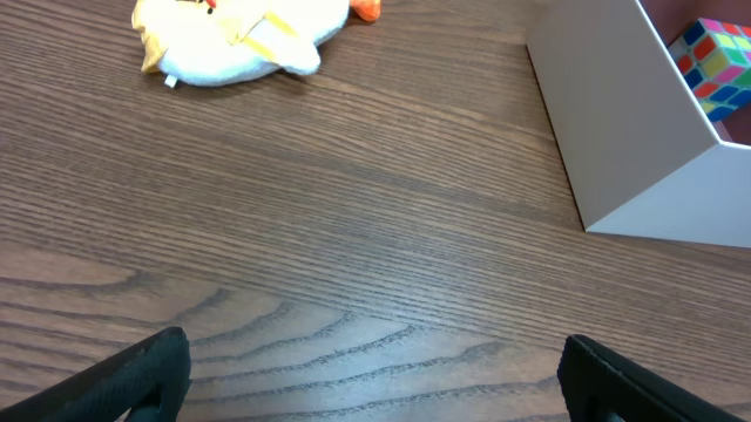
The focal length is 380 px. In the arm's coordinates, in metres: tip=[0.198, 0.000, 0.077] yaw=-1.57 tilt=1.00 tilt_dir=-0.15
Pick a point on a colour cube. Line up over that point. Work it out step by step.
Colour cube: pixel (710, 52)
Where the gripper would land: (330, 383)
Offset right in the picture ≈ 0.278 m
Offset up in the picture ≈ 0.245 m
Picture right, in the arm's axes = (cos(yaw), sin(yaw)) = (cos(-1.57), sin(-1.57)) = (0.001, -1.000)
Picture up, in the arm's axes = (-sin(yaw), cos(yaw)) = (1.000, 0.001)
Move = offset right · picture right + offset up · picture up = 0.278 · (0.001, -1.000) + 0.245 · (1.000, 0.001) = (0.245, -0.278) m
New position = tip + move = (0.198, 0.000) + (0.245, -0.278) = (0.443, -0.278) m
Distance to move = √(0.245² + (-0.278)²) = 0.371 m
Already lined up (within 0.02 m)? 0.371 ≥ 0.02, so no
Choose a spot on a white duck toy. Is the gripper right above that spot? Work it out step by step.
White duck toy: pixel (217, 41)
Where the gripper would land: (330, 383)
Offset right in the picture ≈ -0.080 m
Offset up in the picture ≈ 0.171 m
Picture right, in the arm's axes = (cos(yaw), sin(yaw)) = (cos(-1.57), sin(-1.57)) = (0.001, -1.000)
Picture up, in the arm's axes = (-sin(yaw), cos(yaw)) = (1.000, 0.001)
Move = offset right · picture right + offset up · picture up = -0.080 · (0.001, -1.000) + 0.171 · (1.000, 0.001) = (0.171, 0.080) m
New position = tip + move = (0.198, 0.000) + (0.171, 0.080) = (0.369, 0.080) m
Distance to move = √(0.171² + 0.080²) = 0.189 m
Lined up (within 0.02 m)? 0.189 ≥ 0.02, so no
